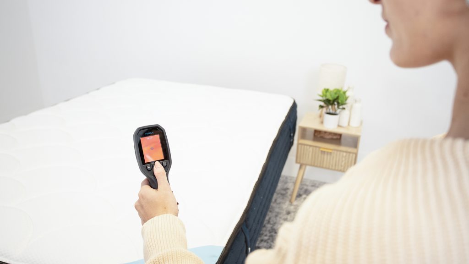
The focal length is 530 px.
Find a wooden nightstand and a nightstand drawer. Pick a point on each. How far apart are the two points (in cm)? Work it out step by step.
Wooden nightstand: pixel (324, 148), depth ≈ 314.5 cm
Nightstand drawer: pixel (324, 157), depth ≈ 317.7 cm
Offset across the image ≈ 5.8 cm
Depth offset = 317.7 - 314.5 = 3.2 cm
Straight-line distance = √(offset across the image² + depth offset²) = √(5.8² + 3.2²) = 6.6 cm
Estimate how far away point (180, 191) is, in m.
2.132
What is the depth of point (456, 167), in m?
1.345
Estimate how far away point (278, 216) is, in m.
3.159
